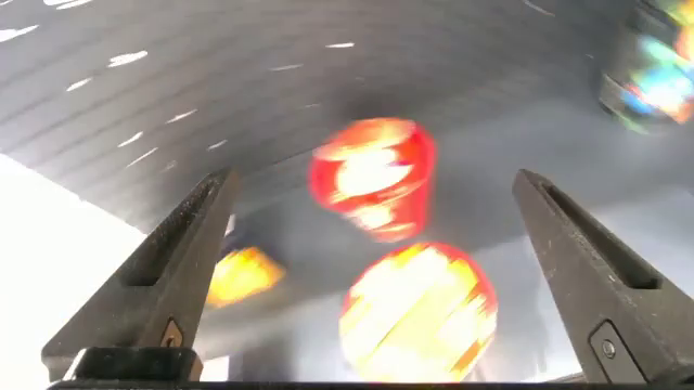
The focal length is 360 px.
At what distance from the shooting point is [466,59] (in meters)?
0.367

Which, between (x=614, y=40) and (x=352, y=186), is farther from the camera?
(x=614, y=40)

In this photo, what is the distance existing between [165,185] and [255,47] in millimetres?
228

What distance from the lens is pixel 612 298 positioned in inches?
3.00

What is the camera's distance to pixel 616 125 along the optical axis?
1.259ft

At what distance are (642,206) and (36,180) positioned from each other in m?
0.639

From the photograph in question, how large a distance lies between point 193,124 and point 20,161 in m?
0.199

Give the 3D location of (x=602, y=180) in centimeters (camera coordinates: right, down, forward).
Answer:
(26.0, -2.0, 35.5)

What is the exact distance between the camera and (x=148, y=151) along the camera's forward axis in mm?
399

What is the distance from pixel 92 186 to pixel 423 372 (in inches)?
17.04

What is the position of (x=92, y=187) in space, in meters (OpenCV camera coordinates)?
(-0.310, -0.015, 0.434)

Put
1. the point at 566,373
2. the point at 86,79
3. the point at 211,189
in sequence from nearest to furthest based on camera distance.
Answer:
the point at 211,189 < the point at 566,373 < the point at 86,79

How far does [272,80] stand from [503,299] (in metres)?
0.304

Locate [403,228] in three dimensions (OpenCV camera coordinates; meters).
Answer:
(0.060, 0.029, 0.362)

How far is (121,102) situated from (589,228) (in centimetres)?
39.2

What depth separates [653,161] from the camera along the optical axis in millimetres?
352

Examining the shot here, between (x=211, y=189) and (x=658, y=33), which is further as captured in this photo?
(x=658, y=33)

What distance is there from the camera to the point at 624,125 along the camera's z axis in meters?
0.378

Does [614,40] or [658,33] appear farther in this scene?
[614,40]

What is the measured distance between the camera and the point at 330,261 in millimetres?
408

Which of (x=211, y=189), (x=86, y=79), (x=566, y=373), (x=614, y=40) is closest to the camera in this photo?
(x=211, y=189)

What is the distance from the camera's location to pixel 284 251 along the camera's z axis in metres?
0.435

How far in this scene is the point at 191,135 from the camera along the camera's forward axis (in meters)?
0.391
